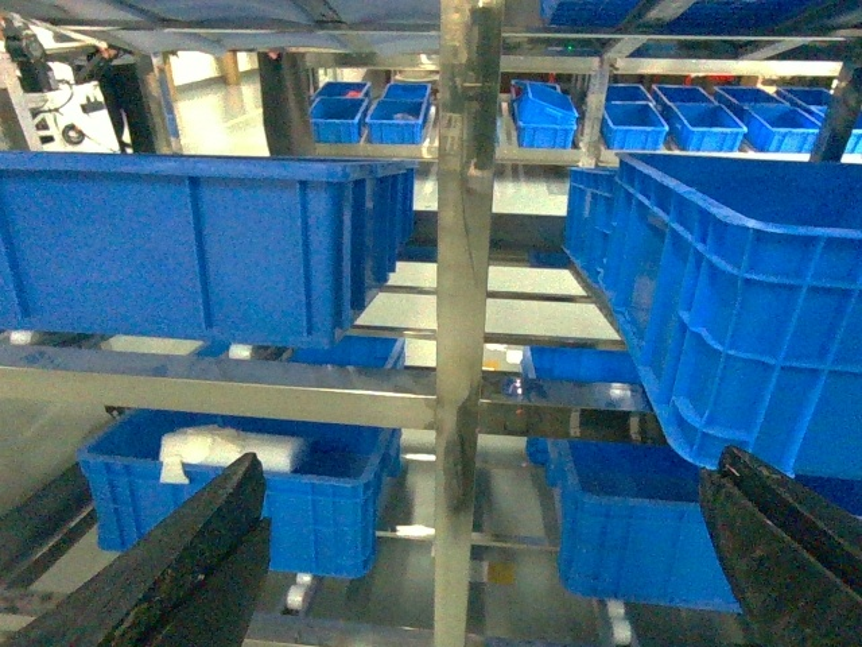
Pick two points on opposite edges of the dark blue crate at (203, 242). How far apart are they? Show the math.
Actual span ≈ 17.3 cm
Edge pixels: (201, 339), (206, 157)
Span in the image = √((206 − 201)² + (339 − 157)²) = 182 px
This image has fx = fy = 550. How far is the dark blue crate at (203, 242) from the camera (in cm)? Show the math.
Distance from the camera = focal length × actual span ÷ span in the image = 550 × 17.3 ÷ 182 = 52.3 cm
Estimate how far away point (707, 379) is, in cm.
35.7
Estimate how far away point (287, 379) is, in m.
0.495
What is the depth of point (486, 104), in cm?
35.8
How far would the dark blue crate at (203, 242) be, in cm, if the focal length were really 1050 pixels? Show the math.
Distance from the camera = focal length × actual span ÷ span in the image = 1050 × 17.3 ÷ 182 = 99.8 cm
